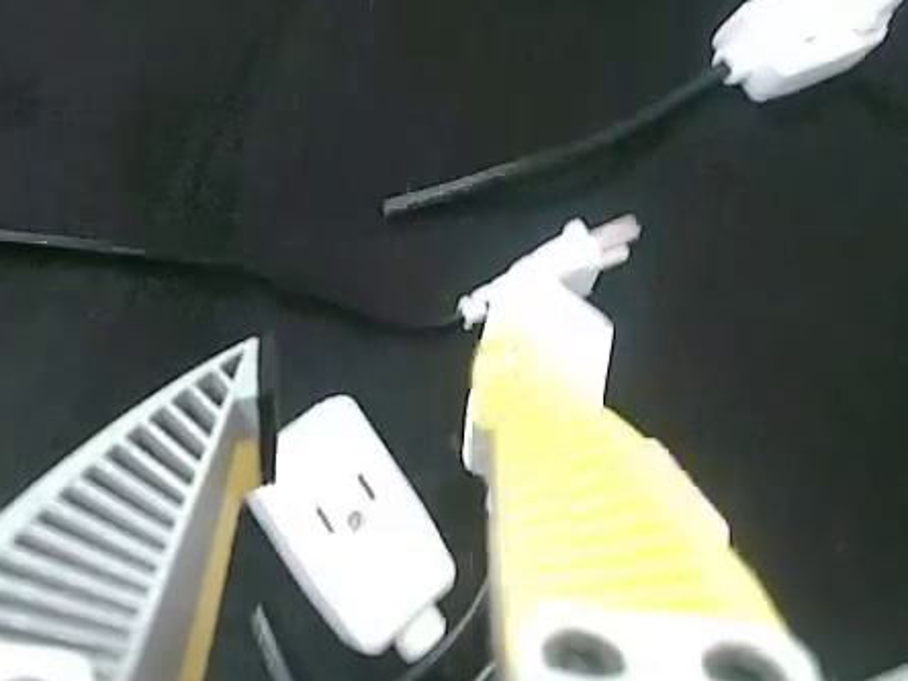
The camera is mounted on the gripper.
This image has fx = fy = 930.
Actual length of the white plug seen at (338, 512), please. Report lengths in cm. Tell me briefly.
The longest measurement of the white plug seen at (338, 512) is around 5.7 cm.
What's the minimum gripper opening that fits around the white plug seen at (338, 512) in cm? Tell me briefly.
In reality, the white plug seen at (338, 512) is 3.2 cm wide.
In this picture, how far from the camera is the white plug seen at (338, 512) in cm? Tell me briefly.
The white plug seen at (338, 512) lies at roughly 20.1 cm from the camera.
